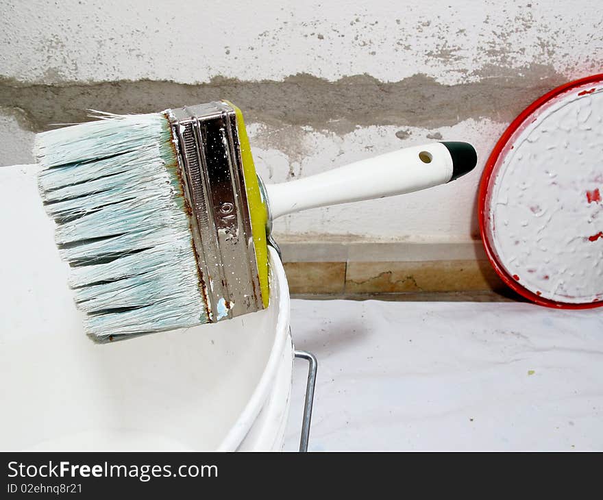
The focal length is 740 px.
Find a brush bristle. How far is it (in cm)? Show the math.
Location: (121, 224)
Opposite edges: (96, 115), (152, 331)
Size in the image = sqrt((152 - 96)^2 + (331 - 115)^2) = 223 px
Actual size: about 11.8 cm
Distance = focal length * actual size / size in the image = 740 * 11.8 / 223 = 39.2 cm
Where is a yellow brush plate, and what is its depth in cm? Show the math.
Location: (254, 205)
Opposite edges: (231, 103), (266, 306)
Size in the image = sqrt((266 - 231)^2 + (306 - 103)^2) = 206 px
Actual size: about 11.2 cm
Distance = focal length * actual size / size in the image = 740 * 11.2 / 206 = 40.2 cm
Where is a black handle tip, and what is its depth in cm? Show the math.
Location: (461, 158)
Opposite edges: (459, 142), (464, 175)
Size in the image = sqrt((464 - 459)^2 + (175 - 142)^2) = 33 px
Actual size: about 2.0 cm
Distance = focal length * actual size / size in the image = 740 * 2.0 / 33 = 44.8 cm
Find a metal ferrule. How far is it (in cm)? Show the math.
Location: (218, 208)
Opposite edges: (199, 105), (236, 315)
Size in the image = sqrt((236 - 199)^2 + (315 - 105)^2) = 213 px
Actual size: about 11.2 cm
Distance = focal length * actual size / size in the image = 740 * 11.2 / 213 = 38.9 cm
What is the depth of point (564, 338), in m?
0.61
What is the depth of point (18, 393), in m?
0.50
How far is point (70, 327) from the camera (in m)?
0.52
